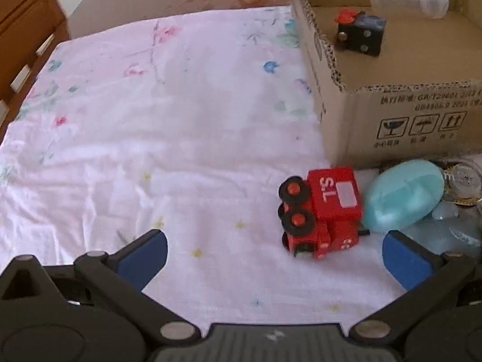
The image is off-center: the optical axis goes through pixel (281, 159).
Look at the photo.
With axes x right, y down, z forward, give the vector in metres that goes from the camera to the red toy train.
[0.025, 0.032, 0.188]
